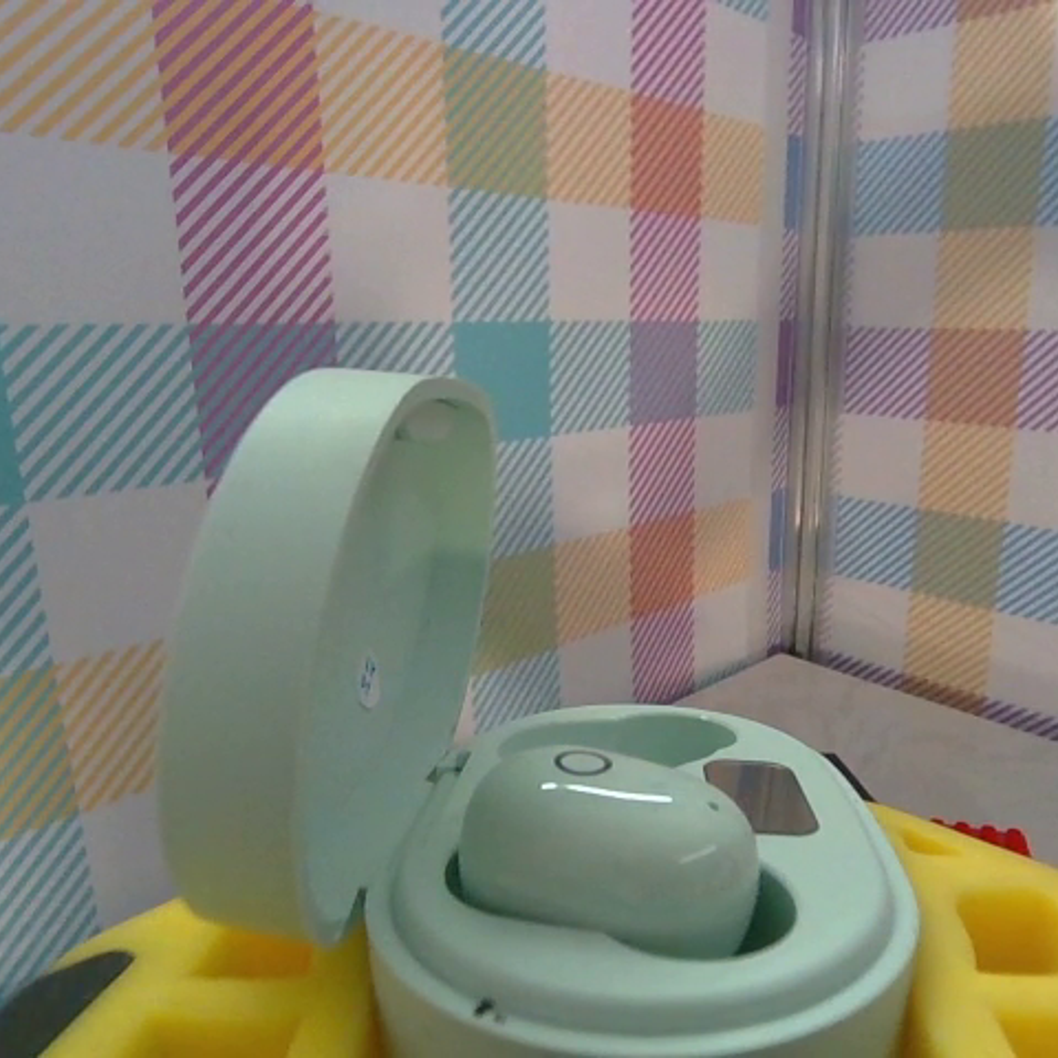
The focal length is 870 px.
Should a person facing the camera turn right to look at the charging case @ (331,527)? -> yes
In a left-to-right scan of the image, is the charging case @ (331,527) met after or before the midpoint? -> before
